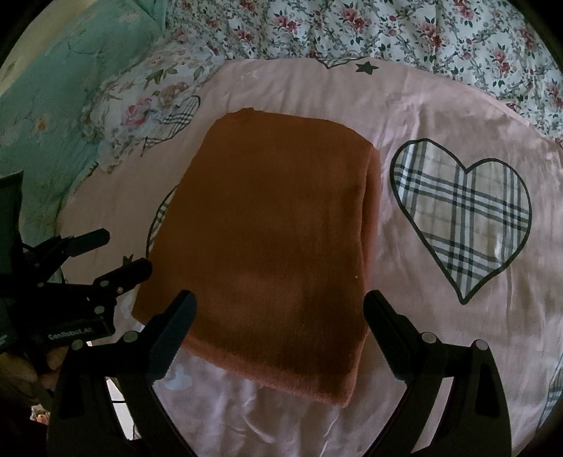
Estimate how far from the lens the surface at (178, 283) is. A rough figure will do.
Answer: Around 19 centimeters.
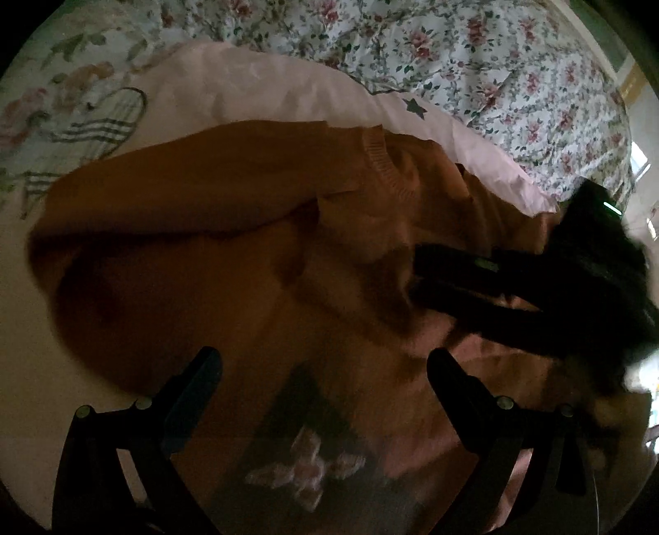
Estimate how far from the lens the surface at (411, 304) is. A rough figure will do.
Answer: Around 18 centimeters.
